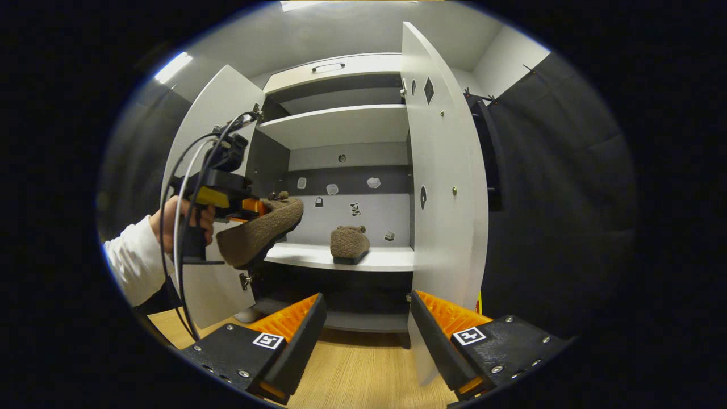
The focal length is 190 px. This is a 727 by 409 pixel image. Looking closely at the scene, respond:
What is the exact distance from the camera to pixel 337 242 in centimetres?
35.9

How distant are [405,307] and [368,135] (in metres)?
0.635

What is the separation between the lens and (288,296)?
480 millimetres

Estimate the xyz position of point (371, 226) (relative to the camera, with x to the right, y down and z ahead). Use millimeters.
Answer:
(23, 72, 630)

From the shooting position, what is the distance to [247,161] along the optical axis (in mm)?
420

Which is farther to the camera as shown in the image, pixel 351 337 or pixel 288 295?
pixel 288 295

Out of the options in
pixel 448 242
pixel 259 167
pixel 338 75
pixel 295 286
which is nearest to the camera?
pixel 448 242

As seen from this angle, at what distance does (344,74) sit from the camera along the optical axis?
0.391 meters

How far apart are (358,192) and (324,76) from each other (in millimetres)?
467

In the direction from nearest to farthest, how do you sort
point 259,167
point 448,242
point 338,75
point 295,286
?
point 448,242 < point 338,75 < point 259,167 < point 295,286

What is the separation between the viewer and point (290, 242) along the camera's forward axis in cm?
64.5

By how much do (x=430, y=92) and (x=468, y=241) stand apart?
0.656 feet

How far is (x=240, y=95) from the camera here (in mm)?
308

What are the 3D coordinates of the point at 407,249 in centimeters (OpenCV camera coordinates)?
(13.6, 14.5, 54.8)

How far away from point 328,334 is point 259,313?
0.224m

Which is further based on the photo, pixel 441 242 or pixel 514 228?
pixel 514 228

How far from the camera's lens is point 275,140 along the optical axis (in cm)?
54.2

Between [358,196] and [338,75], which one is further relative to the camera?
[358,196]

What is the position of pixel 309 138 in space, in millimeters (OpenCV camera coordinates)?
(-190, -277, 564)

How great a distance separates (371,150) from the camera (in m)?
0.638

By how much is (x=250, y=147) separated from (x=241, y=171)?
0.094m

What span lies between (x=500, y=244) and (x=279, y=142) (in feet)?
3.468

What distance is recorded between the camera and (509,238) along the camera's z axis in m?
0.640
